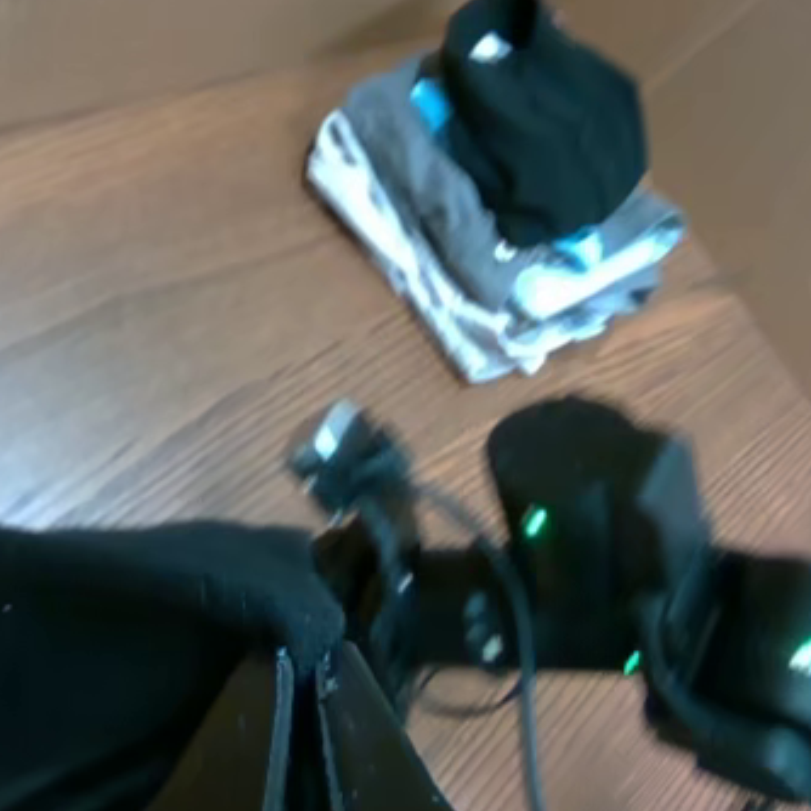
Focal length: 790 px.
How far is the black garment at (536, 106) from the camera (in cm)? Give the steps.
True size: about 21.5 cm
Endpoints: (471, 3), (605, 217)
Size in the image = sqrt((605 - 471)^2 + (217 - 3)^2) = 252 px
Distance from the camera = focal length * true size / size in the image = 790 * 21.5 / 252 = 67.4 cm
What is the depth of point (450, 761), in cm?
54.5
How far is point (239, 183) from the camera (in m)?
0.660
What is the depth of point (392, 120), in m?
0.653
